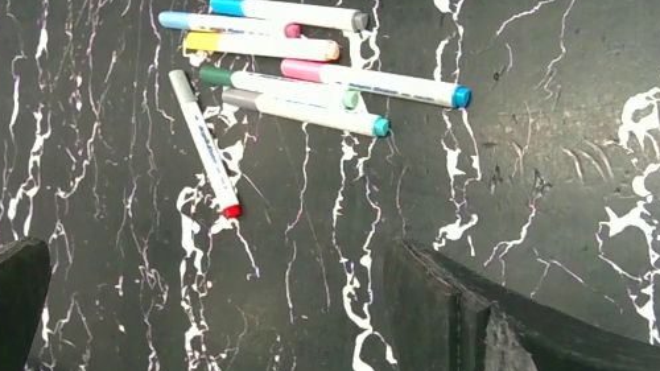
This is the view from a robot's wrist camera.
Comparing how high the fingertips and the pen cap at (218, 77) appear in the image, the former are lower.
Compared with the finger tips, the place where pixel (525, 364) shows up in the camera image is lower.
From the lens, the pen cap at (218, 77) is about 411 mm away.
